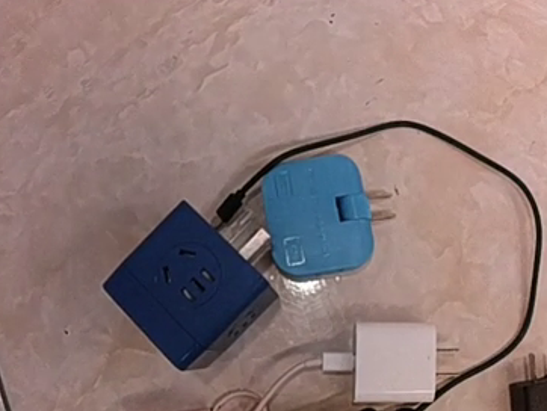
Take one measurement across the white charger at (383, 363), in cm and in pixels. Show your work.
True span ≈ 5.9 cm
Edge pixels: (322, 363), (435, 363)
Apparent span = 435 − 322 = 113 px
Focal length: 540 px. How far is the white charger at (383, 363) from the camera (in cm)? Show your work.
Distance = focal length × true span ÷ apparent span = 540 × 5.9 ÷ 113 = 28.2 cm
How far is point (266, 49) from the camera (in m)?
0.327
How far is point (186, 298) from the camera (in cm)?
24.6
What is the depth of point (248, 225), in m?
0.310
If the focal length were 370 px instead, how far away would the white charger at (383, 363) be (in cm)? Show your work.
Distance = focal length × true span ÷ apparent span = 370 × 5.9 ÷ 113 = 19.3 cm
